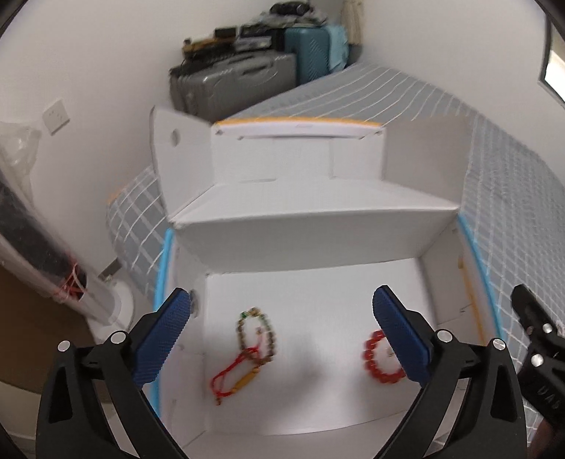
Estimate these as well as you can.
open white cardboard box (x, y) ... (x=319, y=278)
